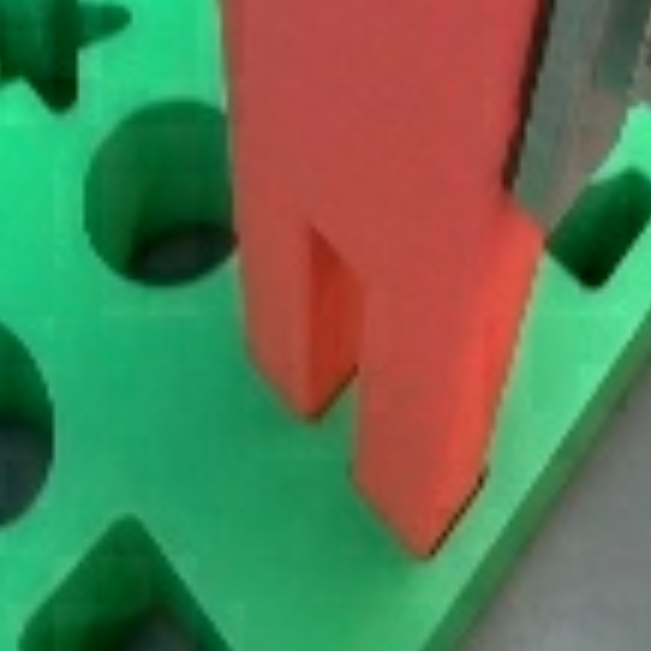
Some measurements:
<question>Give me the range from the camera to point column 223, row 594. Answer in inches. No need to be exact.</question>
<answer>Approximately 9 in.</answer>
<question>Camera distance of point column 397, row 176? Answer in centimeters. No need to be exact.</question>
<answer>It's about 16 cm away.</answer>
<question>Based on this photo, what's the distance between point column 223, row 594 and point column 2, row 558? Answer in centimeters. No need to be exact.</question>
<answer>The distance is about 6 cm.</answer>
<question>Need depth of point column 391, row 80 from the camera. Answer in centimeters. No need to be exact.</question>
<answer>I'd estimate 14 cm.</answer>
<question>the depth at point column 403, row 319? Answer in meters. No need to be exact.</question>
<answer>The depth is 0.18 m.</answer>
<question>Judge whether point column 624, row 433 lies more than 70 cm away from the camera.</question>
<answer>no</answer>
